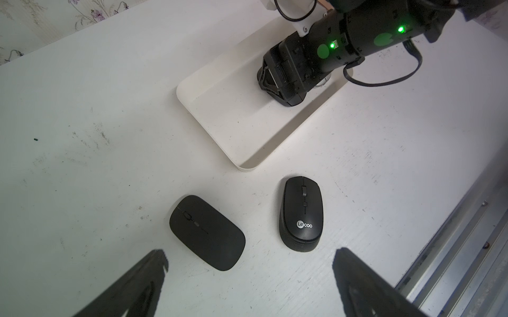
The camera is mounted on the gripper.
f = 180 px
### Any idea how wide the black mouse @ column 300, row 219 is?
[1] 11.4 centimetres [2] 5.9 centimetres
[2]

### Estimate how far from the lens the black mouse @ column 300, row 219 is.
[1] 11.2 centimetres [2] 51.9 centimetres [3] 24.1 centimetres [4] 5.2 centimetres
[3]

